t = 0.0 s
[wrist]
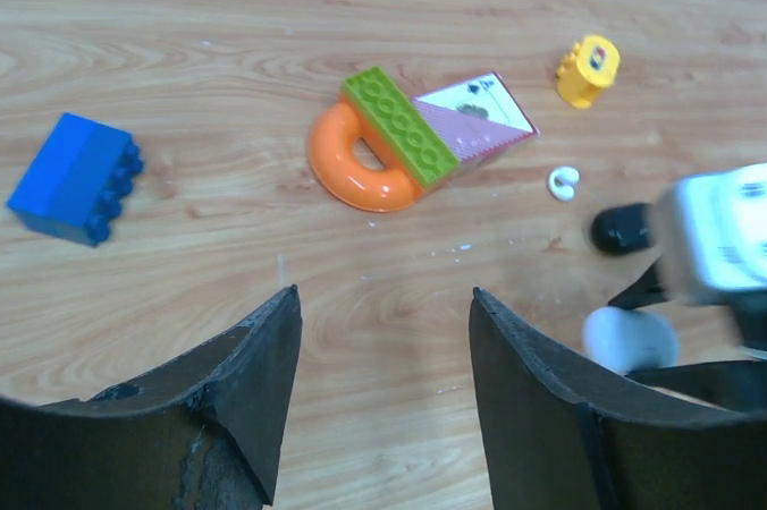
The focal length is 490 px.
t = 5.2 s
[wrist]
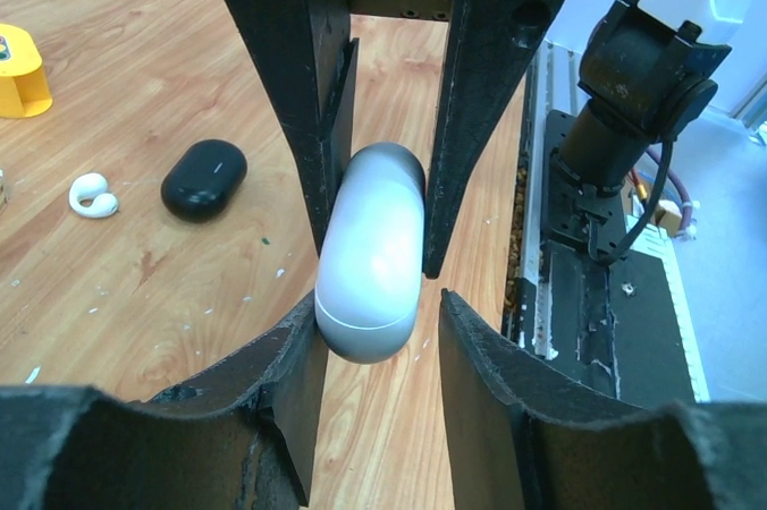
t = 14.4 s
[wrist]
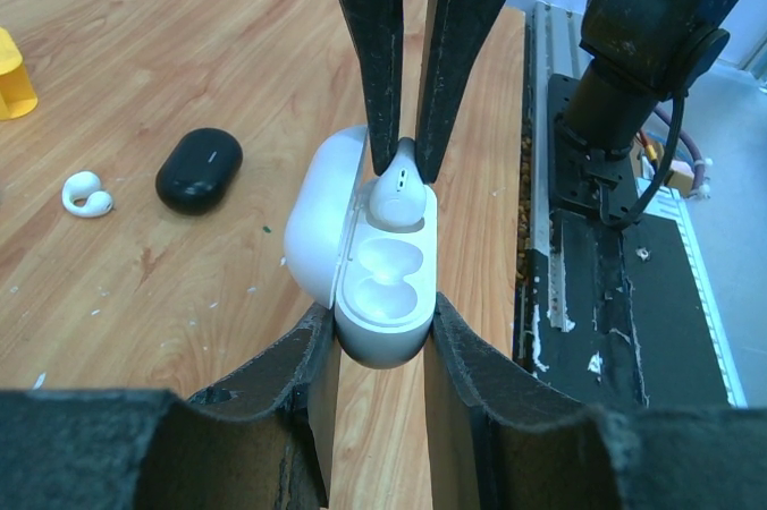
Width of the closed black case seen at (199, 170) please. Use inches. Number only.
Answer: 1.5
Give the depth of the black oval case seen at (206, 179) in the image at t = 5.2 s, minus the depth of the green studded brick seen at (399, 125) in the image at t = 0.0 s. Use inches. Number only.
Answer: -2.3
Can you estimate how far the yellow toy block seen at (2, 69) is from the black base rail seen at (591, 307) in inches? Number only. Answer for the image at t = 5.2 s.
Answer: 15.9
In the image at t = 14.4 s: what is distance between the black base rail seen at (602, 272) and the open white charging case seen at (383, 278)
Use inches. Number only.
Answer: 9.9
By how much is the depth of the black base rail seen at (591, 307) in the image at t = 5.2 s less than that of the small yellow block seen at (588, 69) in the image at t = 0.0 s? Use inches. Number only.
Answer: 3.4
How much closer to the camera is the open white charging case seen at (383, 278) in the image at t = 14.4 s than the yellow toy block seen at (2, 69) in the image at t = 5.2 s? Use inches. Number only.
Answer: 6.9
